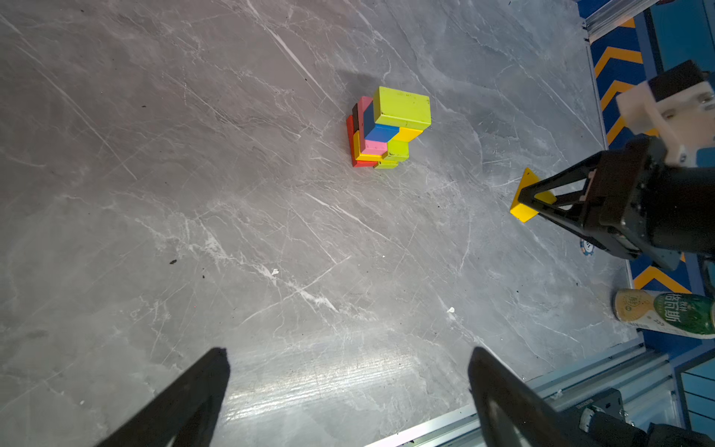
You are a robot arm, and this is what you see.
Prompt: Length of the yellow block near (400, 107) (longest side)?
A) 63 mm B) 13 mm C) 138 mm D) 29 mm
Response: A)

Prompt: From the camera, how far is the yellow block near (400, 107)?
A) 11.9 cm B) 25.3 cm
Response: B)

